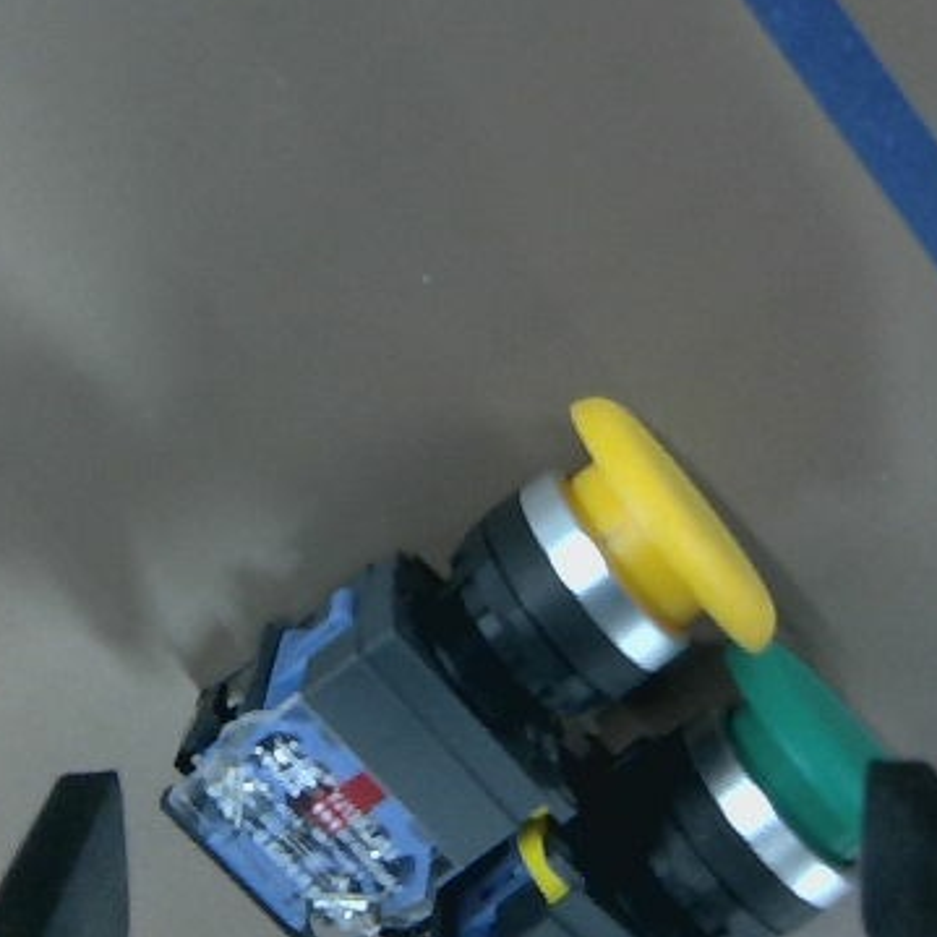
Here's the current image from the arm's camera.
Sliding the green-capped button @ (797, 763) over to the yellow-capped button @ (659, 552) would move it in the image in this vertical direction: up.
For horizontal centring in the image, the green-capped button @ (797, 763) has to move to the left.
